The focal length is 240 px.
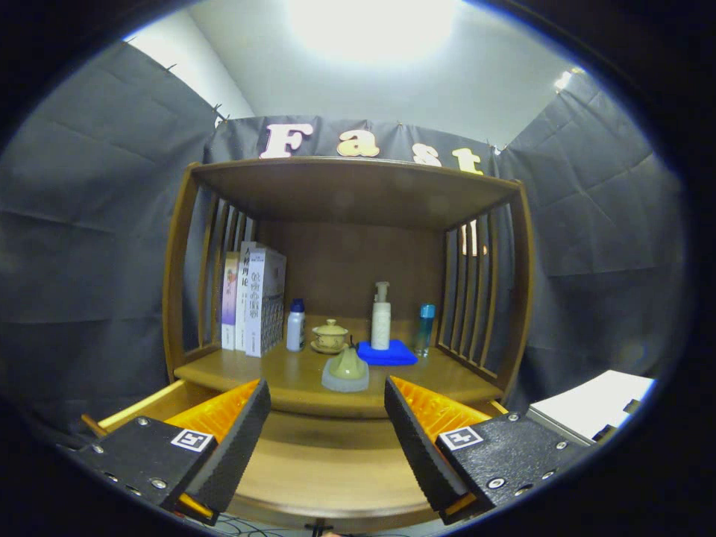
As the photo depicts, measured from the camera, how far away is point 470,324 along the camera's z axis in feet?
1.561

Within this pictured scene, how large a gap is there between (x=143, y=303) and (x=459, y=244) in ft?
3.358

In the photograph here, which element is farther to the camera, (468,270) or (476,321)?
(468,270)

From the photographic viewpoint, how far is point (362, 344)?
540mm

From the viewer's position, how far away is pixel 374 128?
112.5 centimetres

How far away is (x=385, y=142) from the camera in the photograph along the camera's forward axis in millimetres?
1121

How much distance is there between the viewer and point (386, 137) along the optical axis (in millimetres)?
1128

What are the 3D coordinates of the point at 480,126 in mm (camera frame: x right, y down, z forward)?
(1247, -1565, 1738)

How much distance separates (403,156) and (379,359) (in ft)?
3.645

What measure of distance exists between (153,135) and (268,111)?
5.275 ft

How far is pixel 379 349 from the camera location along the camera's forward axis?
52.0 cm

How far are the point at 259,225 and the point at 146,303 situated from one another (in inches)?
22.03

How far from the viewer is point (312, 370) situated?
399 millimetres

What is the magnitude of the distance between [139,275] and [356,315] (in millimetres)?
772

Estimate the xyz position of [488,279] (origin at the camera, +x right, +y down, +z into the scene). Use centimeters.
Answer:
(25.0, 2.0, 41.7)

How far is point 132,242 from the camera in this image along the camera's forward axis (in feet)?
1.912

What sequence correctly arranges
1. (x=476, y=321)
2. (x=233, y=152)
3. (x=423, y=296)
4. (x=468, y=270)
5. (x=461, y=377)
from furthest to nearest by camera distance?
(x=233, y=152) > (x=423, y=296) > (x=468, y=270) > (x=476, y=321) > (x=461, y=377)

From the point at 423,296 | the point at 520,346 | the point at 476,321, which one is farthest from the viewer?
the point at 423,296

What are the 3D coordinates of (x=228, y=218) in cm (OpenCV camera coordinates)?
(-27.7, -13.0, 46.8)

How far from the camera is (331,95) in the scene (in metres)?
1.728

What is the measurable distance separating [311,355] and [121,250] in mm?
765

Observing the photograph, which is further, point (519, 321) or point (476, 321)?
point (476, 321)

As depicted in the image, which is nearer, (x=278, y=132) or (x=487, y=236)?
(x=487, y=236)
